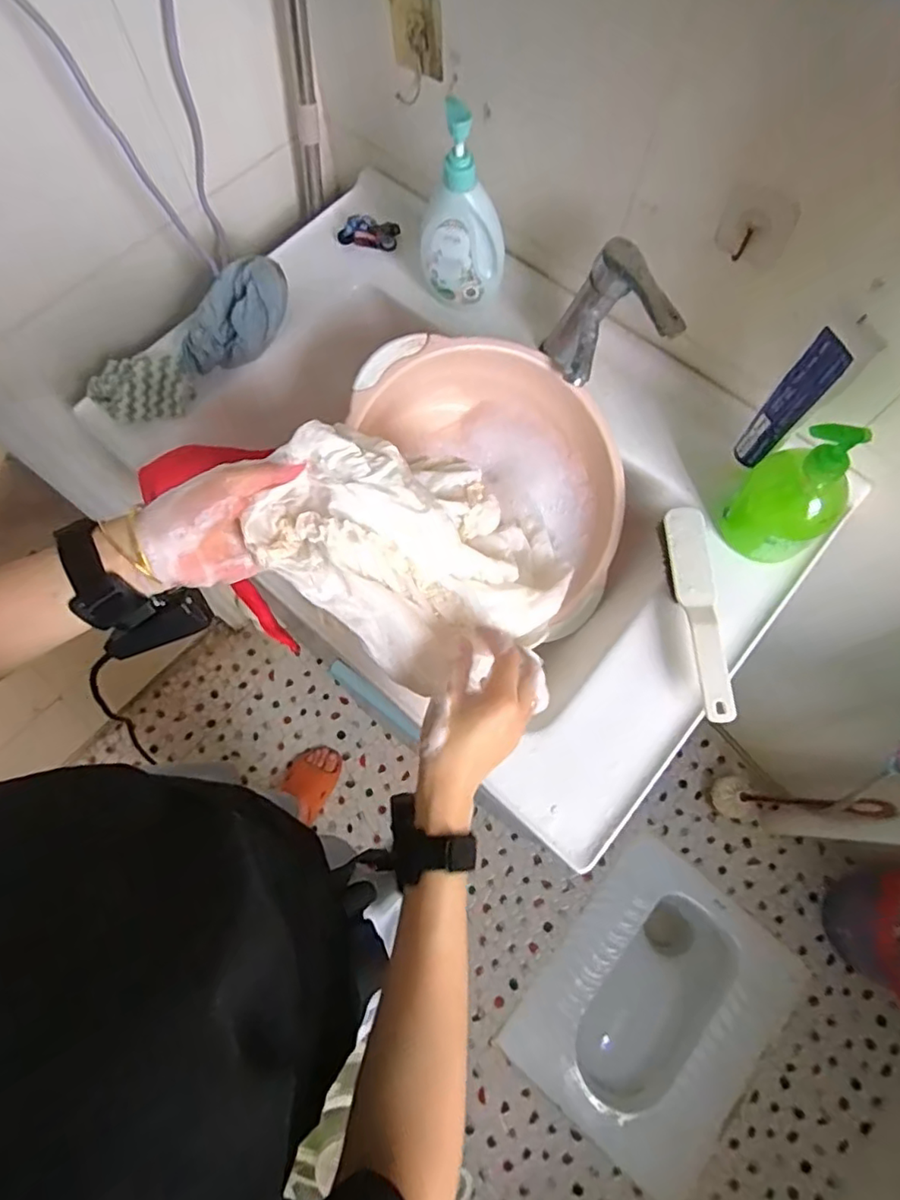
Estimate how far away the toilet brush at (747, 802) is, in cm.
107.4
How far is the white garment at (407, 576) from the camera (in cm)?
49.4
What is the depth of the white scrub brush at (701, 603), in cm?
54.2
